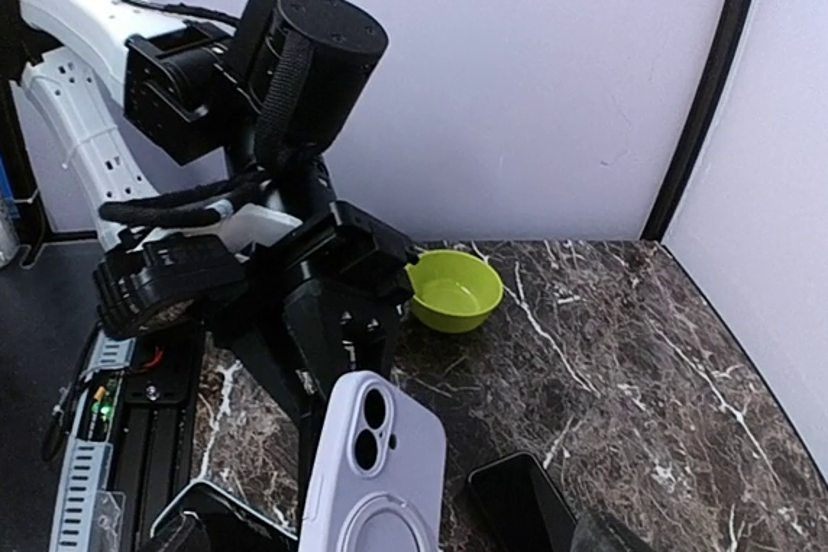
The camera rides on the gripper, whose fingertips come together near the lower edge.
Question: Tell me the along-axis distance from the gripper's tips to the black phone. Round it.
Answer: around 20 cm

